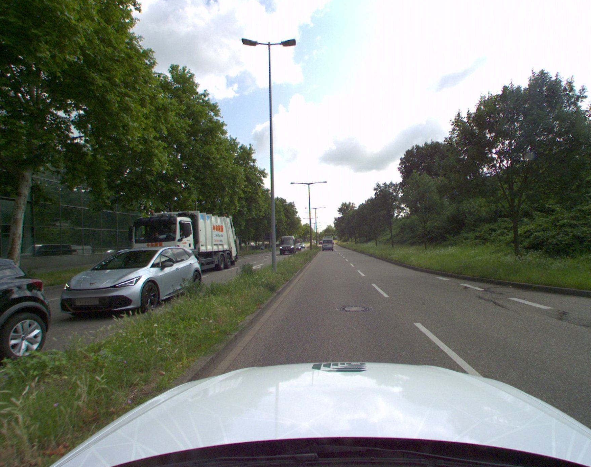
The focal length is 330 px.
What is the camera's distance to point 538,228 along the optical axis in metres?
17.5

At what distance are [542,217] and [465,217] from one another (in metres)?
9.39

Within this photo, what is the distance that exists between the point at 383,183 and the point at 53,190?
36.6m

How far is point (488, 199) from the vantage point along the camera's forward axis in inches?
573

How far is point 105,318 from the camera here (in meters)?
6.42

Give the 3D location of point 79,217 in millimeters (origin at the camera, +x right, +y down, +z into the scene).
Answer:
(-27828, -2077, 46893)

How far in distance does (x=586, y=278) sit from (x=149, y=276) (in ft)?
40.4

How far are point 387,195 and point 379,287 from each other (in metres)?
35.1

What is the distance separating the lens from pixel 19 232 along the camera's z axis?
36.9 meters

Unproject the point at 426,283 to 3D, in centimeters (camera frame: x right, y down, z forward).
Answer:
(479, 181, 1137)

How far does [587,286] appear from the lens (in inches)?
331

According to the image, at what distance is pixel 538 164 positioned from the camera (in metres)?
12.8

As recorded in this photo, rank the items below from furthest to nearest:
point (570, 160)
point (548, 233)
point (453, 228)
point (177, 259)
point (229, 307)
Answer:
point (453, 228)
point (548, 233)
point (570, 160)
point (177, 259)
point (229, 307)

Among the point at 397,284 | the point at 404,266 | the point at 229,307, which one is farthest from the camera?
the point at 404,266

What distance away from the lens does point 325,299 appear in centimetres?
888

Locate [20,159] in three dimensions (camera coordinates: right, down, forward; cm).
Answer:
(-1293, -349, 1744)

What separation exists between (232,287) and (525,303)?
25.1 ft

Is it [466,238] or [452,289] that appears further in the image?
[466,238]

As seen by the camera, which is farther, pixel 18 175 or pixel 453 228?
pixel 453 228

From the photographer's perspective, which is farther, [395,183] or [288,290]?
[395,183]

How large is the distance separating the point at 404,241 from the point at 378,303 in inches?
1422

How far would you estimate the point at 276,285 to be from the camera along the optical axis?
32.5ft

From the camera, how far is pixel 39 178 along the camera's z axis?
18.4 metres
